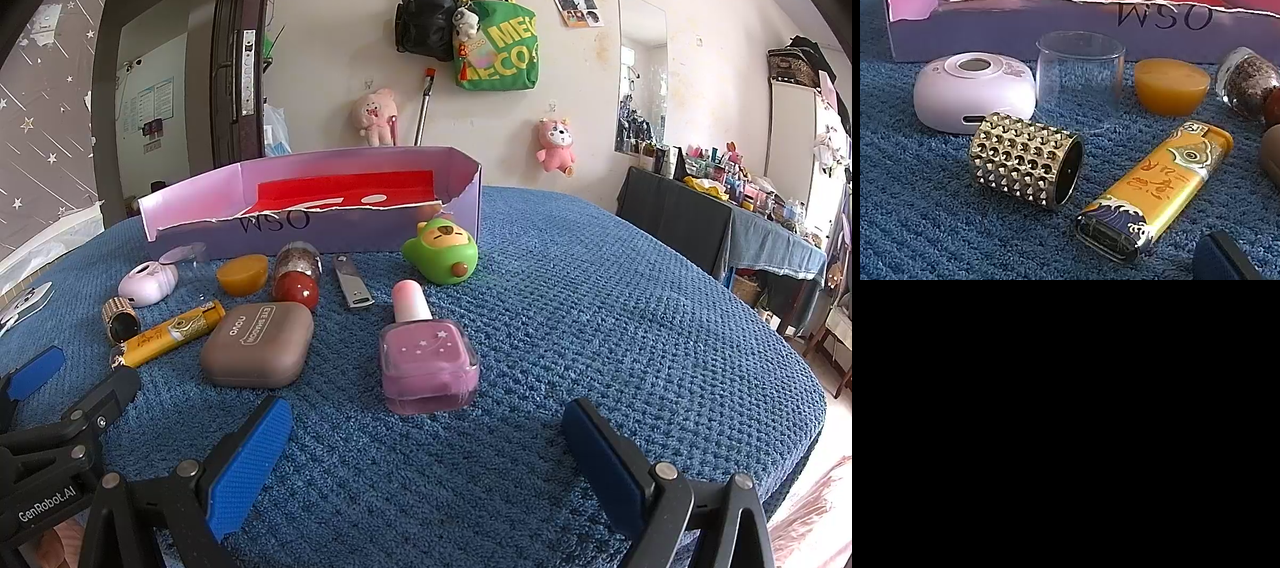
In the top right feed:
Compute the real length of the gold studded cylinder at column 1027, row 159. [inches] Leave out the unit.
1.4
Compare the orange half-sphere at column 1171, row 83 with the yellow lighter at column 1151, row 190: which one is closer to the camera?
yellow lighter
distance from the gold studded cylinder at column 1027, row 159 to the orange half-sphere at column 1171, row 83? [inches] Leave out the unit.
3.6
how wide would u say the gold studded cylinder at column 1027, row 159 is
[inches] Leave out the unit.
0.9
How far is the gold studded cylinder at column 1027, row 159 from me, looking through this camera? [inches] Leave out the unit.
4.9
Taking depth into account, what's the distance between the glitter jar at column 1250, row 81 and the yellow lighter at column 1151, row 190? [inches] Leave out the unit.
3.7
